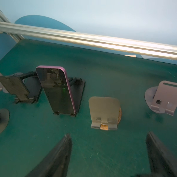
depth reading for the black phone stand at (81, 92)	36 cm
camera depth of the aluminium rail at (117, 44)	32 cm
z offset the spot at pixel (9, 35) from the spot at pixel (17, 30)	9 cm
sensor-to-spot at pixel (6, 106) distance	41 cm
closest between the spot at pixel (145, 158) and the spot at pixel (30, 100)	The spot at pixel (145, 158)
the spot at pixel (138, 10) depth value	26 cm
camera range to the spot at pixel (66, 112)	32 cm
